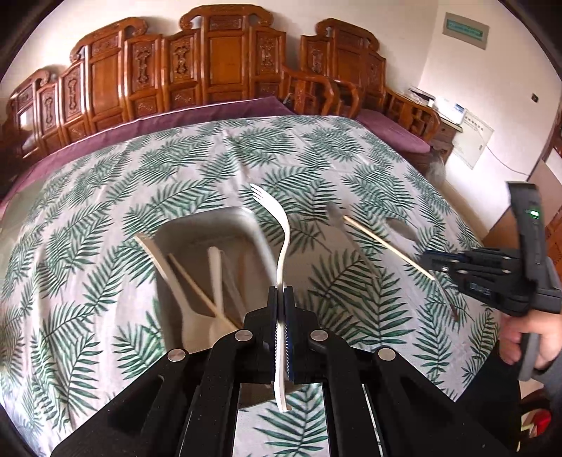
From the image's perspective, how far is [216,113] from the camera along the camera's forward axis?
880 millimetres

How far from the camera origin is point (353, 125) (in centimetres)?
66.2

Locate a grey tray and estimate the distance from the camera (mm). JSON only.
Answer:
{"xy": [207, 220], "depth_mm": 255}

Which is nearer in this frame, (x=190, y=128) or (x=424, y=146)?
(x=190, y=128)

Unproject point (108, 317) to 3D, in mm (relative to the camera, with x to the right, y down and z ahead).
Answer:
(-216, 99, 193)

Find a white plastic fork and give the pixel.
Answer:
(272,211)

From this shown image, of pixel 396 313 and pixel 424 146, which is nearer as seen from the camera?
pixel 396 313

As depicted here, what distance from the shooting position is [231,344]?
0.072m

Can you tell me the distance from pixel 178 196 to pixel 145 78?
1053 millimetres

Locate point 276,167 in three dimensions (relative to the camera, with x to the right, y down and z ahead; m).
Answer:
(-0.008, -0.145, 0.418)

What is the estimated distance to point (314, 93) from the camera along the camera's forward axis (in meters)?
0.787

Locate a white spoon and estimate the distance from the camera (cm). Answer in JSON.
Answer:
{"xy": [216, 278], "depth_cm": 23.5}

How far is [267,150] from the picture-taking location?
0.456 metres

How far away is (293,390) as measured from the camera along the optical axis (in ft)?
0.583

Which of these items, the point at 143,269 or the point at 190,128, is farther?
the point at 190,128

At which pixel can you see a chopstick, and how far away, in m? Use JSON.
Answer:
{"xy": [195, 287], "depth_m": 0.224}

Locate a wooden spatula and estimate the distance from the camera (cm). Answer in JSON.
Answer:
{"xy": [158, 257], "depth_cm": 19.5}

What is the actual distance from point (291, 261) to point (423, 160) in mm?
1272

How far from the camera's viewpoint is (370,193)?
40.4 centimetres

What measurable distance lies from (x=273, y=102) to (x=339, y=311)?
3.767 ft

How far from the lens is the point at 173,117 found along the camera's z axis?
84.1cm

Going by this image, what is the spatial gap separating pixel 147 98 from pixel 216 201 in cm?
106.8
